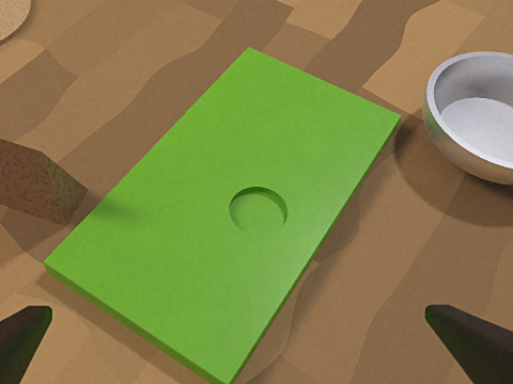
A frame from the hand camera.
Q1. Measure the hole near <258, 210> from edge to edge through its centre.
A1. 1.3 inches.

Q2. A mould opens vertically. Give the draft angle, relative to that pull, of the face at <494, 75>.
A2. 21°.

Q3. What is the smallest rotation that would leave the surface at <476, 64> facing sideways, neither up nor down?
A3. 6°.

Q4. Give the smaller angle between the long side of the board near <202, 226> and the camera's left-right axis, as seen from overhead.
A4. 59°.

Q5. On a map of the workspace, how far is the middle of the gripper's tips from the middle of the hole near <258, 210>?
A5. 4.4 inches.

